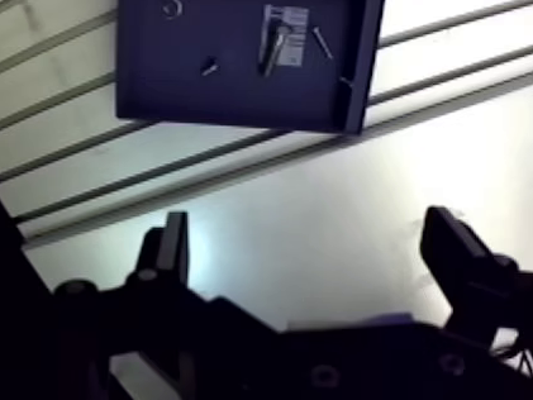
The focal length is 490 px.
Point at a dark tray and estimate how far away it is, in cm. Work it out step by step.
Location: (309, 98)
Edge pixels: (117, 41), (374, 59)
Span in pixels = sqrt((374 - 117)^2 + (59 - 41)^2) = 258 px
Actual span ≈ 20.9 cm
Depth = focal length * actual span / span in pixels = 490 * 20.9 / 258 = 39.7 cm
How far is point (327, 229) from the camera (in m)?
0.473
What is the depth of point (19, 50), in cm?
39.7
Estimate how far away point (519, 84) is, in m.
0.411
